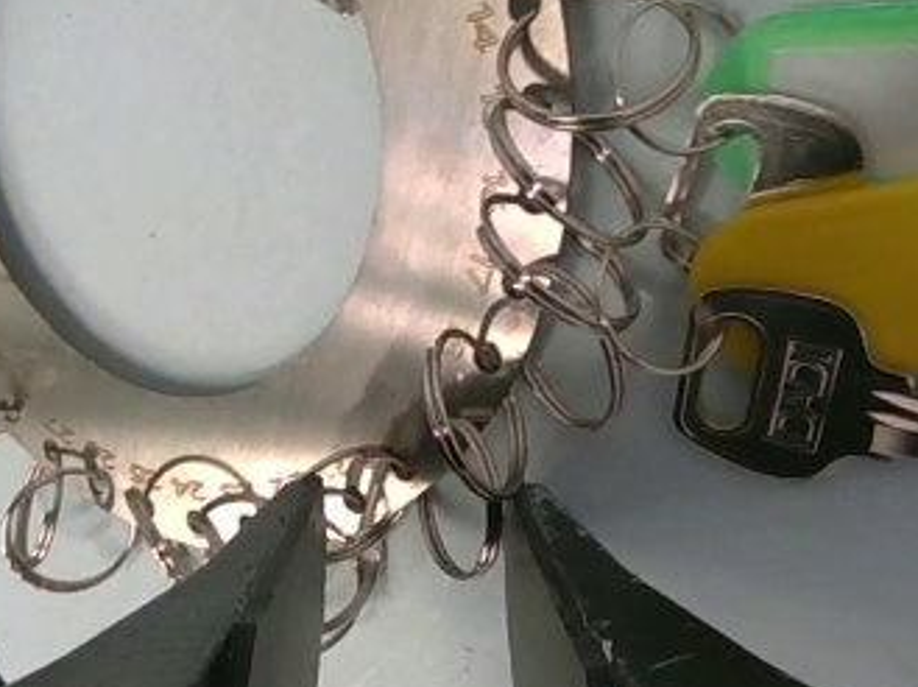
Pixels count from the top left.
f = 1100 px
[request] Which image direction, left or right, takes a centred tool away from the silver key at (830, 406)?
[reply] Left.
[request] Which way should the gripper move sideways to back away from the silver key at (830, 406), right or left, from the camera's view?
[reply] Left.
